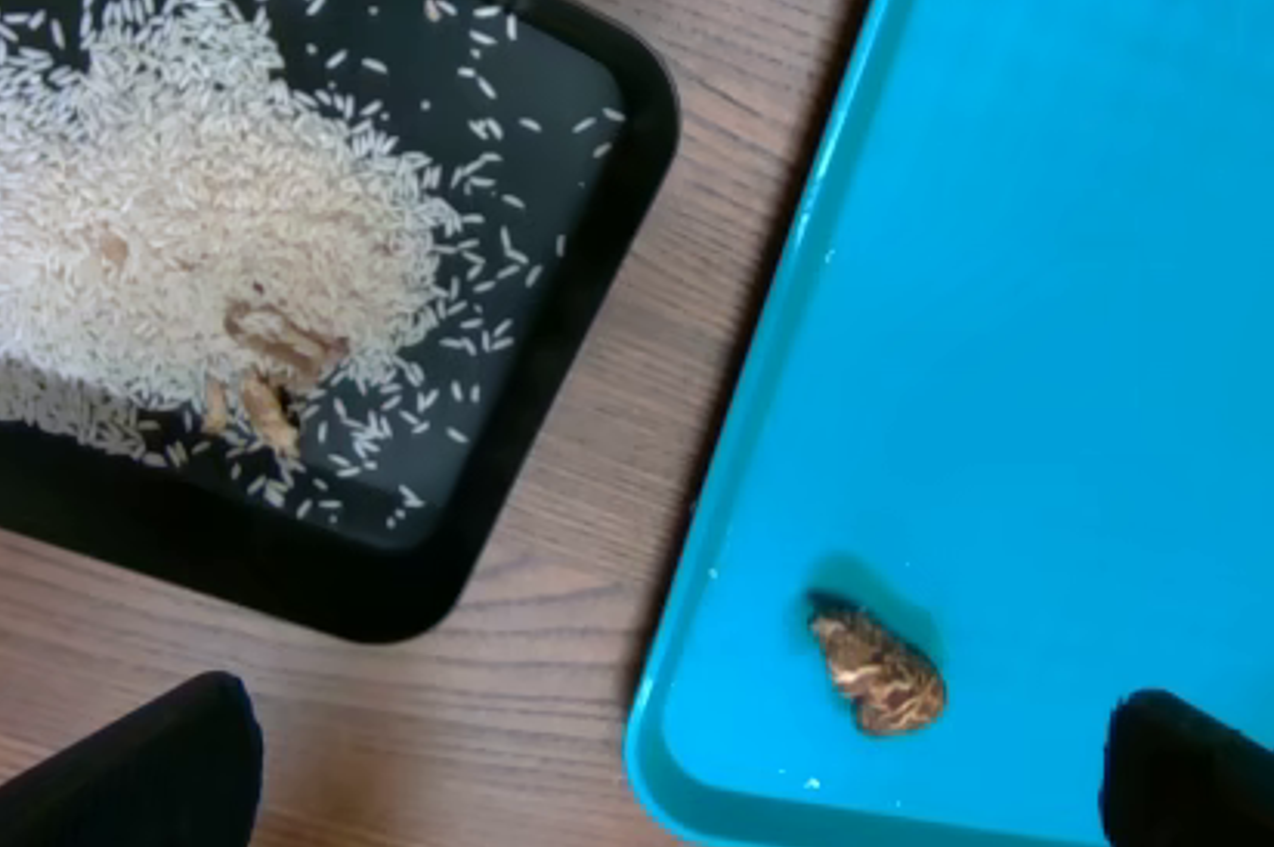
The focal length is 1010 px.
How long is the small brown food scrap @ (885,678), measured along its longest visible side (inches)?
Answer:
About 2.0 inches
dist the small brown food scrap @ (885,678) to the tray @ (1222,187) (inches)?
Answer:
About 7.6 inches
